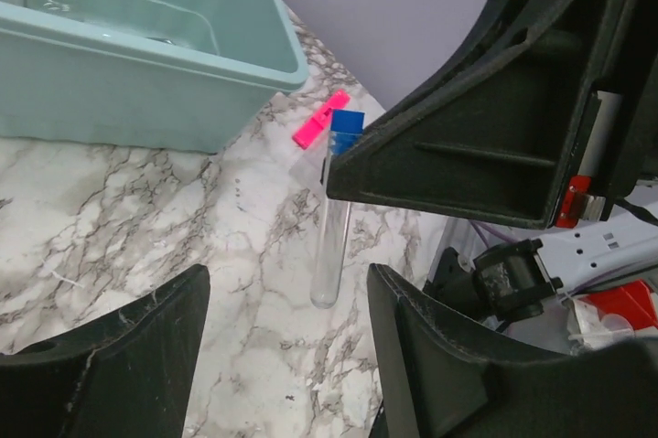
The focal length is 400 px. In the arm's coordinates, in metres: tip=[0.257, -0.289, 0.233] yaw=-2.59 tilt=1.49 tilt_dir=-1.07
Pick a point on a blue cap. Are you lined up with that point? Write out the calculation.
Blue cap: pixel (347, 118)
Spot straight below the gripper: (145, 387)
Error right in the image ≈ 0.003 m
Error up in the image ≈ 0.052 m
Image right, in the arm's axes = (cos(yaw), sin(yaw)) = (cos(-2.59), sin(-2.59)) = (-0.852, -0.524)
Image up, in the arm's axes = (-sin(yaw), cos(yaw)) = (0.524, -0.852)
Move = error right × image right + error up × image up = 0.003 × (-0.852, -0.524) + 0.052 × (0.524, -0.852) = (0.025, -0.046) m
Target = tip + move = (0.257, -0.289) + (0.025, -0.046) = (0.282, -0.335) m
Length of the move = √(0.025² + (-0.046)²) = 0.052 m
Lined up (within 0.02 m)? 0.052 ≥ 0.02, so no
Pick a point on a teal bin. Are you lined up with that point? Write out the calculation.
Teal bin: pixel (145, 72)
Spot straight below the gripper: (145, 387)
Error right in the image ≈ -0.073 m
Error up in the image ≈ 0.180 m
Image right, in the arm's axes = (cos(yaw), sin(yaw)) = (cos(-2.59), sin(-2.59)) = (-0.852, -0.524)
Image up, in the arm's axes = (-sin(yaw), cos(yaw)) = (0.524, -0.852)
Move = error right × image right + error up × image up = -0.073 × (-0.852, -0.524) + 0.180 × (0.524, -0.852) = (0.157, -0.115) m
Target = tip + move = (0.257, -0.289) + (0.157, -0.115) = (0.414, -0.404) m
Length of the move = √(0.157² + (-0.115)²) = 0.195 m
Lined up (within 0.02 m)? 0.195 ≥ 0.02, so no
